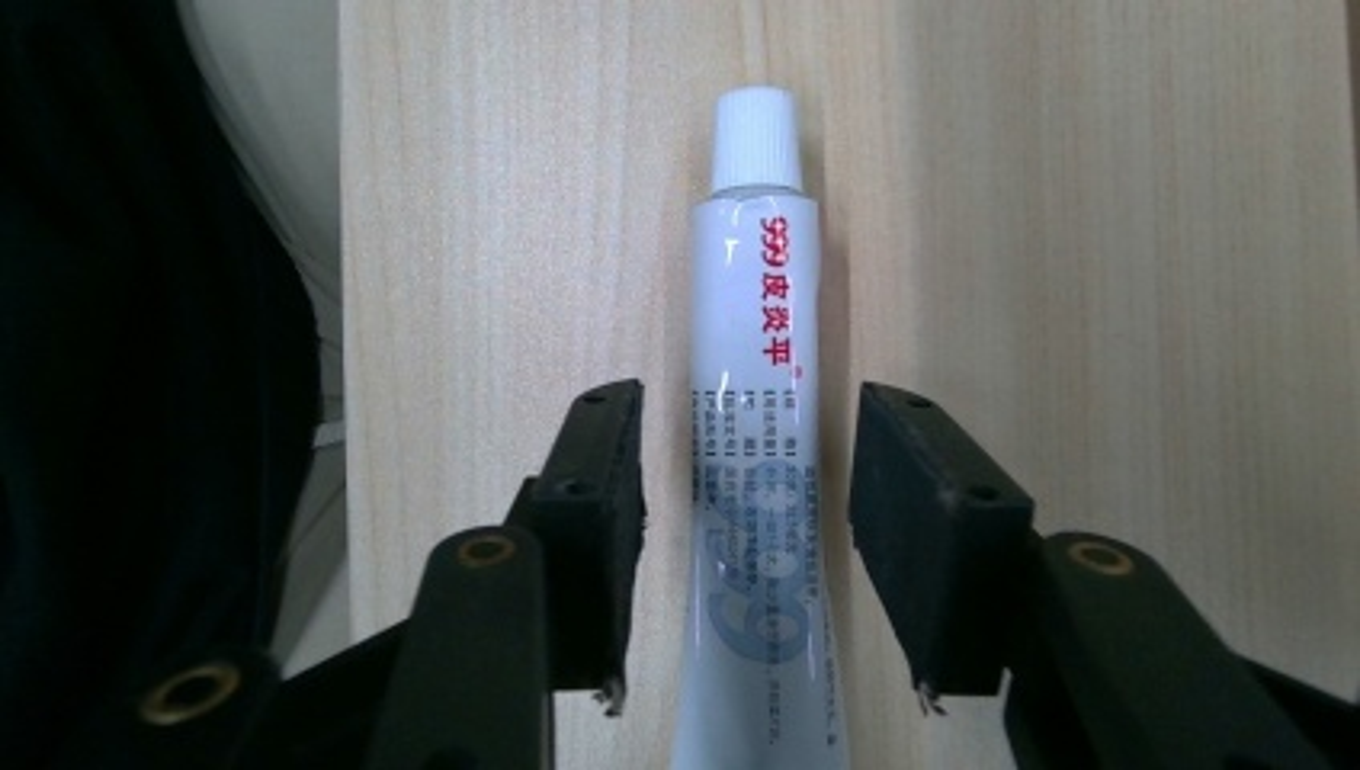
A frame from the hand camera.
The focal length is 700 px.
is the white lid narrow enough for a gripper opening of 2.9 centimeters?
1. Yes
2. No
1. Yes
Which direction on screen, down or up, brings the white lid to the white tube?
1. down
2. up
1. down
